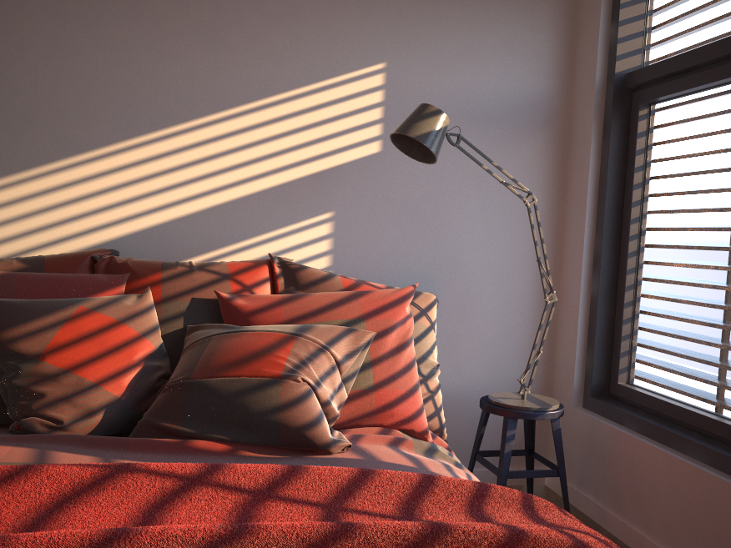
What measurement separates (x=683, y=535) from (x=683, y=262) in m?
1.00

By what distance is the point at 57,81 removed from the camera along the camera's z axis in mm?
2896

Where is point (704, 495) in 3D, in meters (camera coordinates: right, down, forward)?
(1.11, 0.73, 2.42)

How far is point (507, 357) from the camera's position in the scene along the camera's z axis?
3.39m

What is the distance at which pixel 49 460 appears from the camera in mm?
1755

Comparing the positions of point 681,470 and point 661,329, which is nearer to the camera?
point 681,470

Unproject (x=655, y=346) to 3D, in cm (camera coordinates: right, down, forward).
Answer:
(117, 29, 300)

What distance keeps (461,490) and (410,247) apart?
1760 millimetres

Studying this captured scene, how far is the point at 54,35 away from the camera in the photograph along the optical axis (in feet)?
9.46

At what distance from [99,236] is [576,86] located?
217 cm

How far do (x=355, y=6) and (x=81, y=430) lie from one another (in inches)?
80.7

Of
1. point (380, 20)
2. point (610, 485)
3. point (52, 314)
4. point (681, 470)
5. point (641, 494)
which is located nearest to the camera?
point (52, 314)

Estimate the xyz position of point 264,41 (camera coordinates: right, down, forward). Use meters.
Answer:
(-0.42, -0.96, 3.06)

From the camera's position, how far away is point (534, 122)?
11.0 feet

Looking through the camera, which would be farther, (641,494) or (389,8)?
(389,8)

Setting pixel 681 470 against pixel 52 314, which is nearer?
pixel 52 314

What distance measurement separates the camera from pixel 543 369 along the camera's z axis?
3438 mm

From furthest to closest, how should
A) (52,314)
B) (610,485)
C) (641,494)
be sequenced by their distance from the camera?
(610,485)
(641,494)
(52,314)

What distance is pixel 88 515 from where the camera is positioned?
1330 mm

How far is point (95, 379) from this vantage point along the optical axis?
2.16 m

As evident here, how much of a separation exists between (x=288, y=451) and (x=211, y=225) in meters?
1.30

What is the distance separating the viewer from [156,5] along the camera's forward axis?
2.96 meters

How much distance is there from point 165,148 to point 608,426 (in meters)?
2.12
